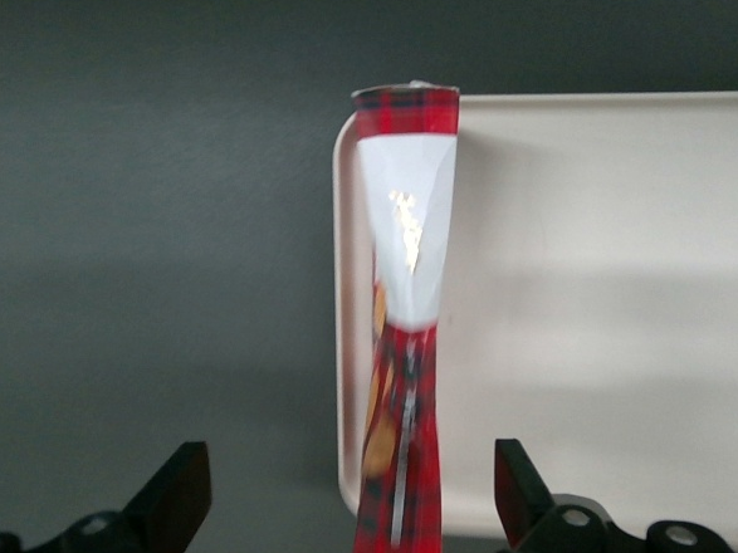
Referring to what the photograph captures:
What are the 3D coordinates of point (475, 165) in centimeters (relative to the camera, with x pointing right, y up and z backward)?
(6.3, 6.6, -28.8)

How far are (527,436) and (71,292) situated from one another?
31.9cm

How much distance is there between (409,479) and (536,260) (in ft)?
0.502

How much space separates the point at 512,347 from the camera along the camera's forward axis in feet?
0.978

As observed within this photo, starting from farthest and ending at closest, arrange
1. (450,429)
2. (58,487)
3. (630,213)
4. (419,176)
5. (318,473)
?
(58,487) > (318,473) > (450,429) > (630,213) > (419,176)

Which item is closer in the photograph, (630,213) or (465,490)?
(630,213)

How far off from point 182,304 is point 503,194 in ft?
0.714

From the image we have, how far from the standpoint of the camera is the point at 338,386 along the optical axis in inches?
12.10

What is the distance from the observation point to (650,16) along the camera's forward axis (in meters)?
0.267

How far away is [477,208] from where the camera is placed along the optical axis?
29.1 cm

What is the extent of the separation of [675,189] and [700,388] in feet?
0.400

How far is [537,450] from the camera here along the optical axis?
30.4cm

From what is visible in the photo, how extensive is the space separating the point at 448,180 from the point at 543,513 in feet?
0.403

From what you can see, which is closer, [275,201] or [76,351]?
[275,201]

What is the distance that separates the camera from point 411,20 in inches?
11.18

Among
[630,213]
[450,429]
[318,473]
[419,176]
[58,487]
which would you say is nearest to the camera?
[419,176]

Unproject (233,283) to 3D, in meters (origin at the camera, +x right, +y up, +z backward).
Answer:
(-0.088, -0.005, -0.320)

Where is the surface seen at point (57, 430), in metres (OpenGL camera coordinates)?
(-0.225, -0.111, -0.354)

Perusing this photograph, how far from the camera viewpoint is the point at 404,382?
19.9cm

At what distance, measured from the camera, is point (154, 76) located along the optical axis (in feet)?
1.014

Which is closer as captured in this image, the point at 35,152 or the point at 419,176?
the point at 419,176

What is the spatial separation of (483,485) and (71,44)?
384 millimetres

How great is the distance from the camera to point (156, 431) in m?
0.343
